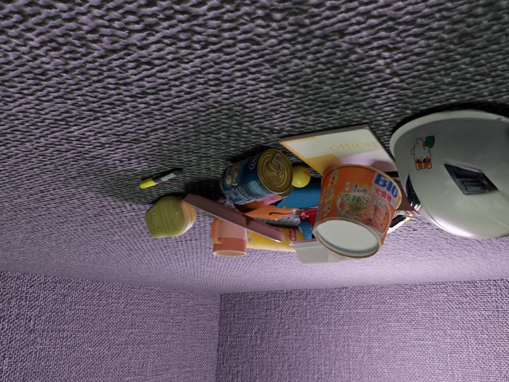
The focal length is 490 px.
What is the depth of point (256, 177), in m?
0.798
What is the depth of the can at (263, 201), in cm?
94.5
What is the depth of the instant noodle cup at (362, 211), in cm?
85.8
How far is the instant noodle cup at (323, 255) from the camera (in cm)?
109.2
